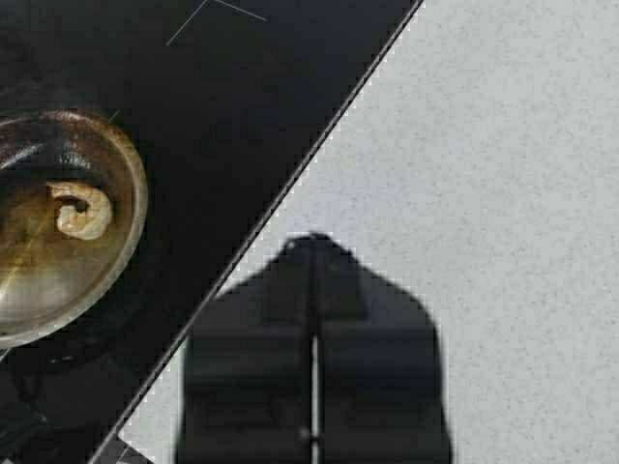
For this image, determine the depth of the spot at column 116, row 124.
~54.7 cm

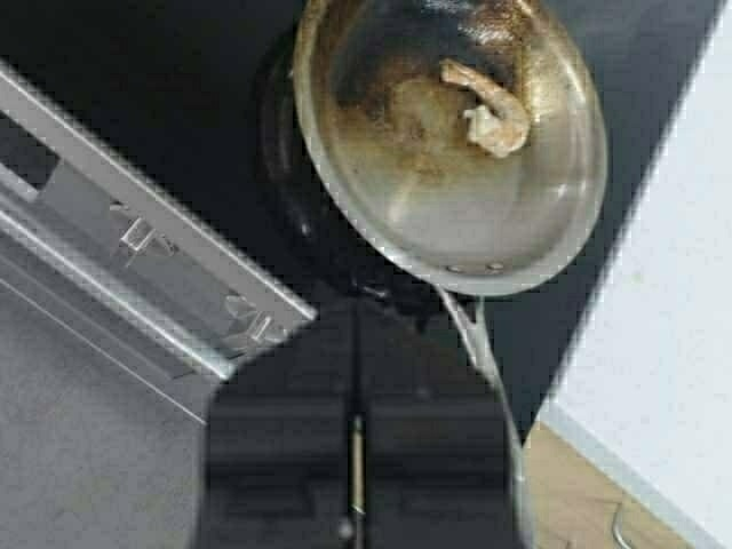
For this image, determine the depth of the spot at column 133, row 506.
~112.3 cm

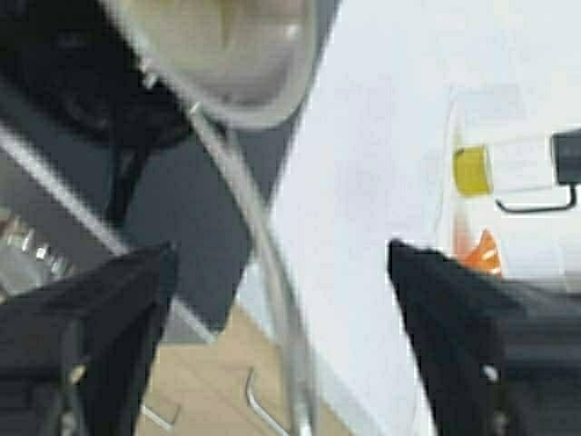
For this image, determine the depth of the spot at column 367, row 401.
~53.4 cm

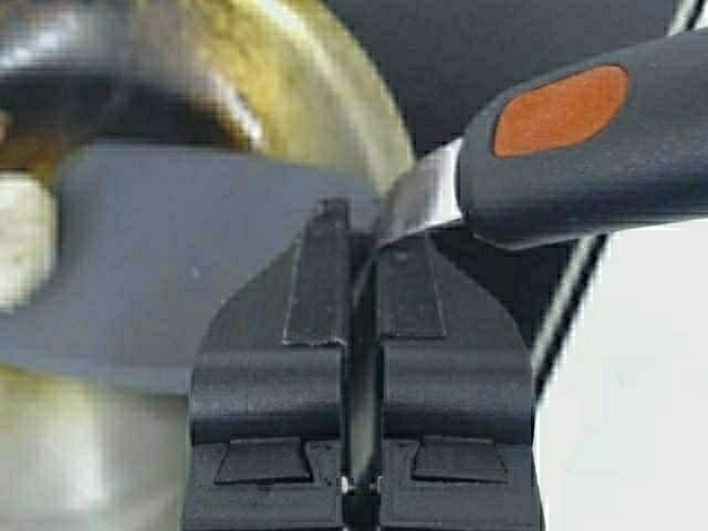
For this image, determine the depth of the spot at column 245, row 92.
~23.7 cm

